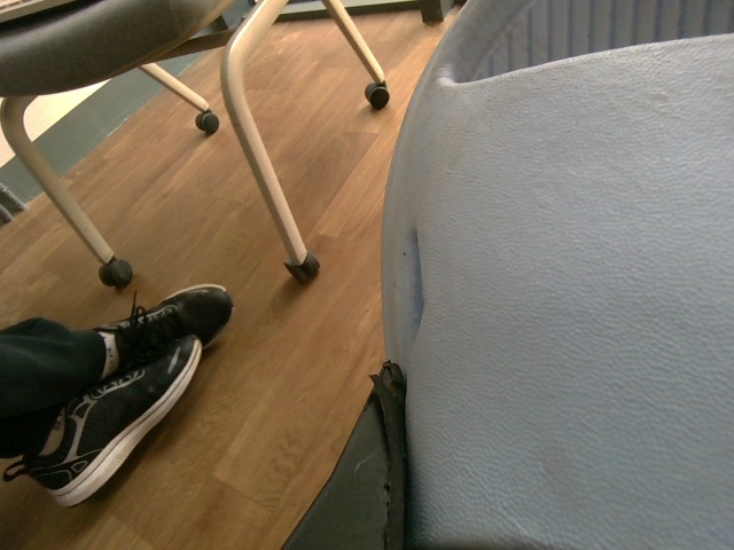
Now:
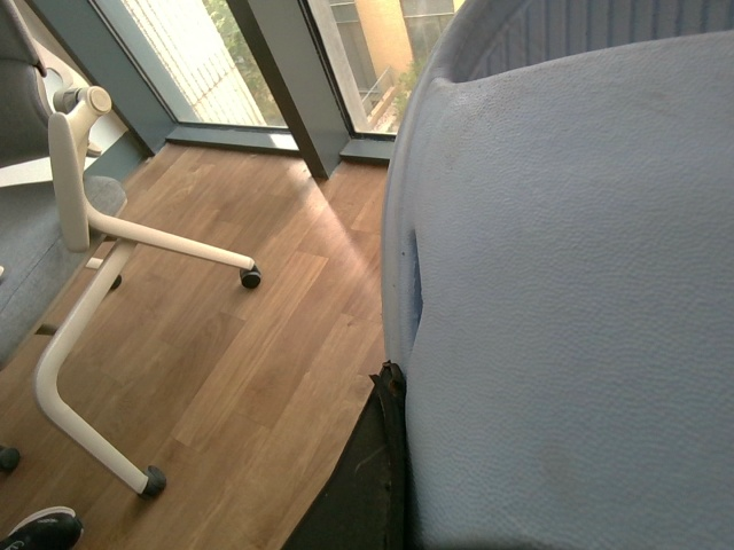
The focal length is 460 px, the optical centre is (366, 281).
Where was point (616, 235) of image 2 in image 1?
moved
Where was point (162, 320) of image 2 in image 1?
hidden
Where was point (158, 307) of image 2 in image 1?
hidden
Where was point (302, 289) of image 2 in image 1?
hidden
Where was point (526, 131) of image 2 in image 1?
on the gripper
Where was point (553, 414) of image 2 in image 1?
on the gripper
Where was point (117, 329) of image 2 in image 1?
hidden
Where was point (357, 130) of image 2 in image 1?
hidden
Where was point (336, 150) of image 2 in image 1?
hidden
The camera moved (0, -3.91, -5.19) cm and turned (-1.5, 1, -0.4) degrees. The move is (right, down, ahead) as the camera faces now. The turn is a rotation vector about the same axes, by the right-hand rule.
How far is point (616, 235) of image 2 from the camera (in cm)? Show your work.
In image 1: it moved, so can't triangulate
Estimated depth ≈ 6.3 cm
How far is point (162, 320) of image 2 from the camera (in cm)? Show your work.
In image 1: hidden, so can't triangulate
Estimated depth ≈ 112.2 cm
